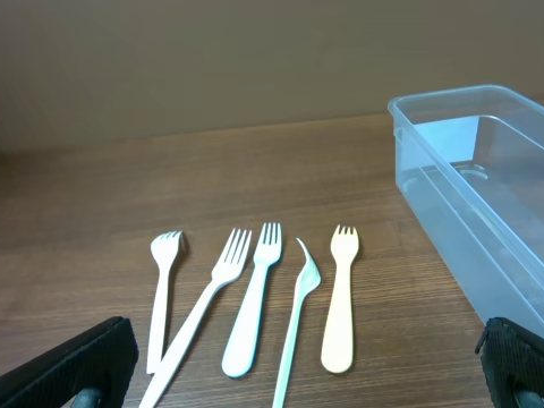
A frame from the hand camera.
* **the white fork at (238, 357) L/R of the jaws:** left
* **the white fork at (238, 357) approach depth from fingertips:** 12.0 centimetres
